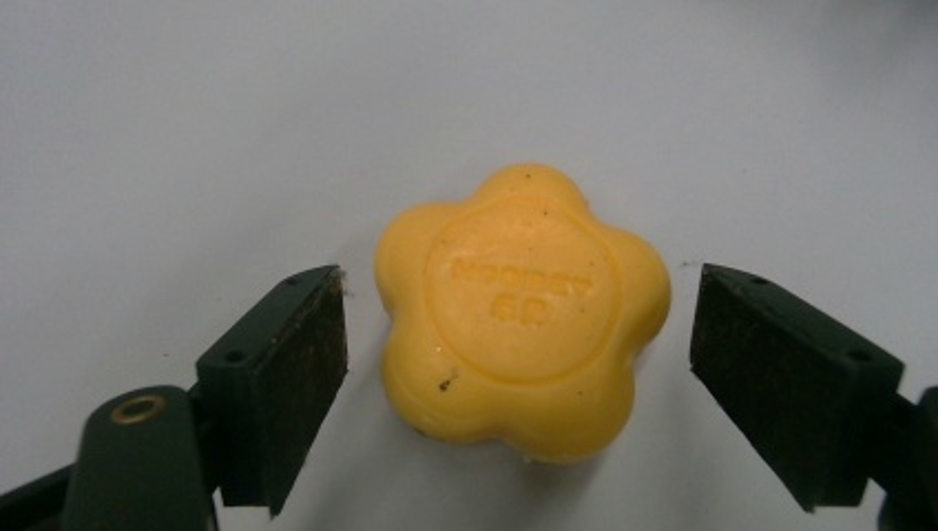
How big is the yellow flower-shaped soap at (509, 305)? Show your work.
Actual size ≈ 5.8 cm
Opposite edges: (376, 277), (651, 336)
Apparent size = √((651 - 376)² + (336 - 277)²) = 281 px
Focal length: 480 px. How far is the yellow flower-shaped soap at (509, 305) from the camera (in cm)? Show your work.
Distance = focal length · actual size / apparent size = 480 · 5.8 / 281 = 9.9 cm
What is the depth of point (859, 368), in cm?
6.2
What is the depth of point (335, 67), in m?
0.16
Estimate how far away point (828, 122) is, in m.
0.15
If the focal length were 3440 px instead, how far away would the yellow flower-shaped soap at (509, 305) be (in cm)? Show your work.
Distance = focal length · actual size / apparent size = 3440 · 5.8 / 281 = 71.0 cm
